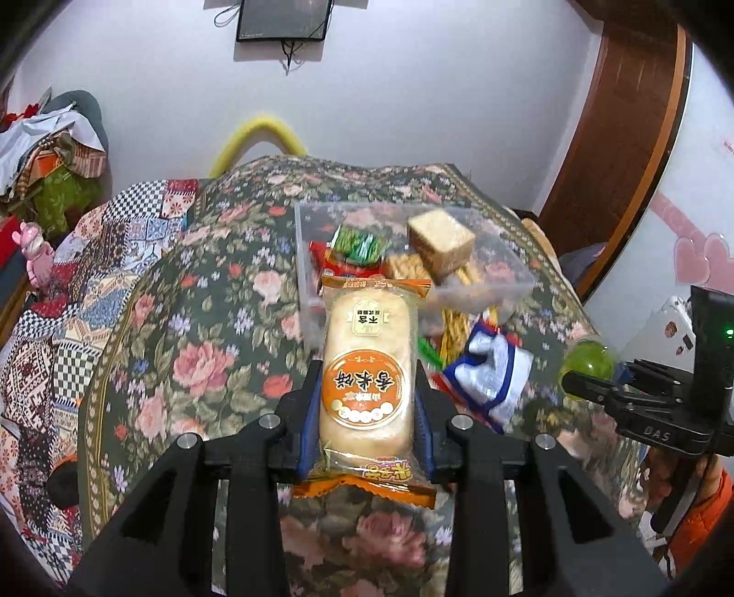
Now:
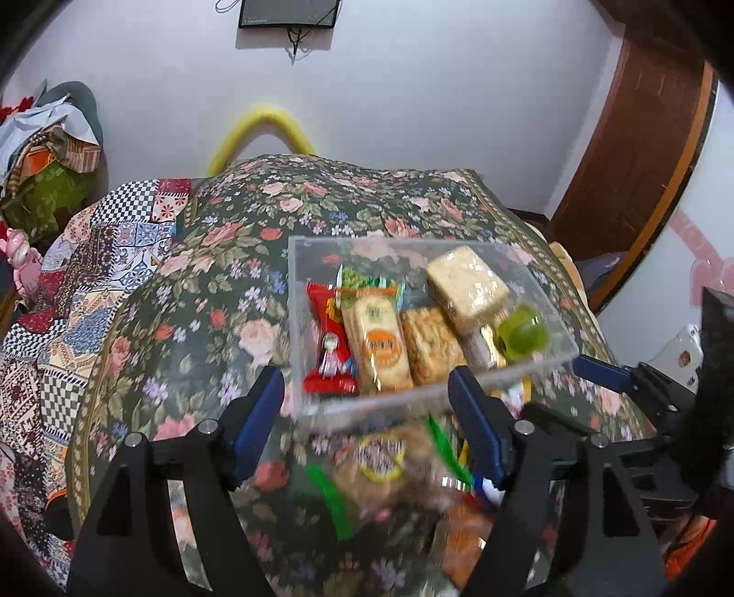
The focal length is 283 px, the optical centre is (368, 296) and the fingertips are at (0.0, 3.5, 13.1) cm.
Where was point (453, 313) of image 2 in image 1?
[430, 251]
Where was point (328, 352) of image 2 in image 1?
[326, 278]
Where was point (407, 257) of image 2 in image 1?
[390, 226]
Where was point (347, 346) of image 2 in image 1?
[340, 273]
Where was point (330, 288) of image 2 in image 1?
[327, 245]
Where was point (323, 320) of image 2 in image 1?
[322, 265]
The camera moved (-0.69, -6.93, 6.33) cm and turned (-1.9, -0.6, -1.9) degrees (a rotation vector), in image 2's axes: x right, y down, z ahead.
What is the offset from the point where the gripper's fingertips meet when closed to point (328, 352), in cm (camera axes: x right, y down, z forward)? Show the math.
Same point in image 1: (326, 278)
Lens distortion: small
With the camera's turn undone = (326, 278) rotated by (1.9, 0.6, 1.9) degrees = (330, 267)
Shift in y = 267 - 352 = -85 px
Pixels from centre = 267 - 296 = -29 px
Depth = (focal length * move down - pixels from centre * move ahead) / shift = (283 * (-6.93) - (-29) * 6.33) / (-85) = (-1961.19 - (-183.57)) / (-85) = -1777.62 / (-85) = 20.9 cm
Right of the camera ~ -3.0 cm
Down from the camera ~ 4.3 cm
From the fingertips = (right, down, depth) - fingertips = (-3.0, 4.3, 20.9) - (0.0, 3.5, 13.1) = (-3.0, 0.8, 7.8) cm
If I closed now, would that point be between the fingertips? no
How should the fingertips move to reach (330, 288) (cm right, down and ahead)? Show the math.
Same point in image 1: (327, 245)
Lens distortion: small
With the camera's turn undone = (327, 245) rotated by (1.9, 0.6, 1.9) degrees = (332, 234)
Shift in y = 234 - 288 = -54 px
Pixels from centre = 234 - 296 = -62 px
Depth = (focal length * move down - pixels from centre * move ahead) / shift = (283 * (-6.93) - (-62) * 6.33) / (-54) = (-1961.19 - (-392.46)) / (-54) = -1568.73 / (-54) = 29.1 cm
Right of the camera = (x - centre x) * depth / focal length = (330 - 368) * 29.1 / 283 = -3.9 cm
Down from the camera = (y - centre y) * depth / focal length = (288 - 296) * 29.1 / 283 = -0.8 cm
From the fingertips = (right, down, depth) - fingertips = (-3.9, -0.8, 29.1) - (0.0, 3.5, 13.1) = (-3.9, -4.3, 16.0) cm
If I closed now, would that point be between the fingertips? no
